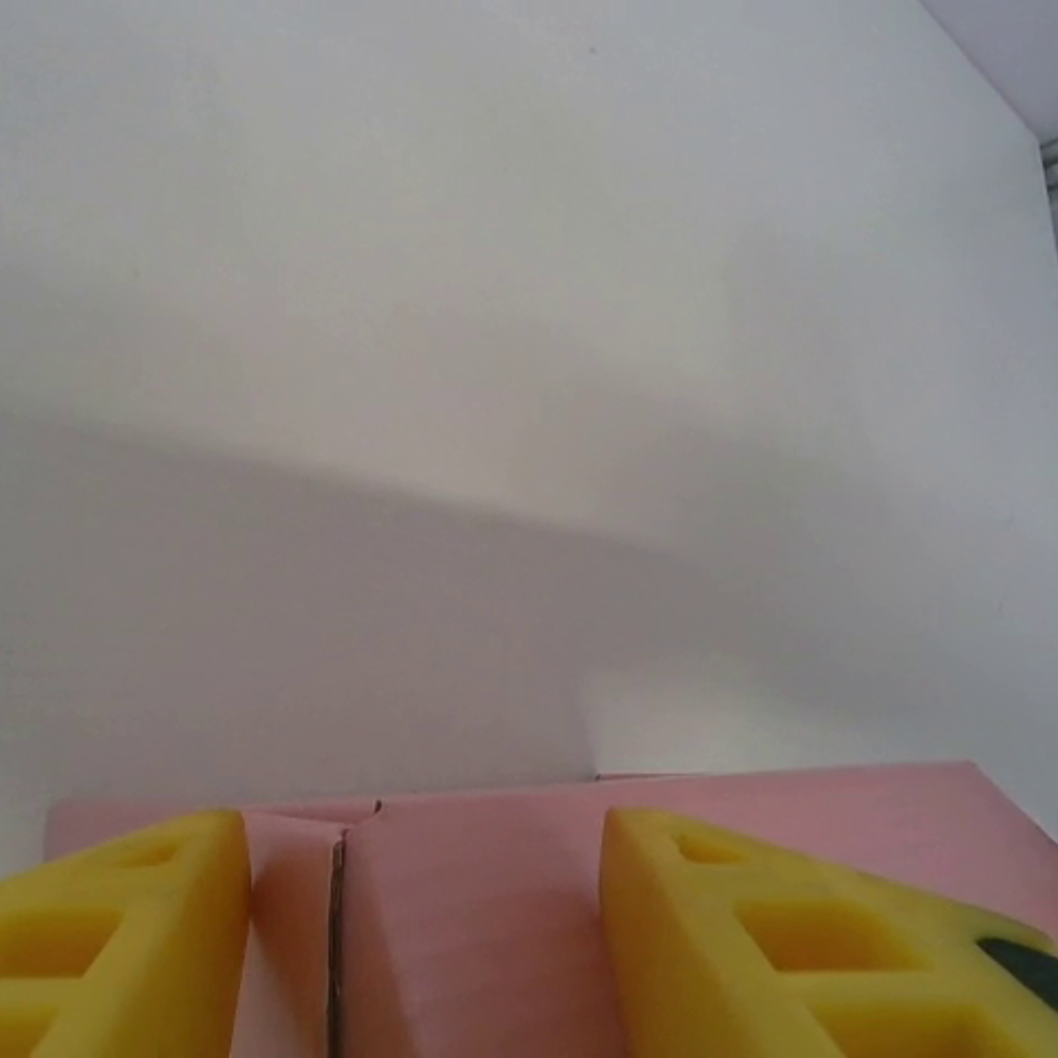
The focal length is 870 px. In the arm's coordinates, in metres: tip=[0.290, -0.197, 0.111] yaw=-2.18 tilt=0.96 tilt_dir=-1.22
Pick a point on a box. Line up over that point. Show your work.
Box: pixel (483, 893)
Spot straight below the gripper: (437, 849)
Error right in the picture ≈ -0.002 m
Error up in the picture ≈ -0.004 m
Picture right, in the arm's axes = (cos(yaw), sin(yaw)) = (cos(-2.18), sin(-2.18)) = (-0.572, -0.820)
Picture up, in the arm's axes = (-sin(yaw), cos(yaw)) = (0.820, -0.572)
Move = error right * picture right + error up * picture up = -0.002 * (-0.572, -0.820) + (-0.004) * (0.820, -0.572) = (-0.002, 0.004) m
Goal = tip + move = (0.290, -0.197) + (-0.002, 0.004) = (0.288, -0.193) m
Distance to move = sqrt((-0.002)^2 + 0.004^2) = 0.004 m
Lined up to begin with (within 0.02 m)? 0.004 < 0.02, so yes
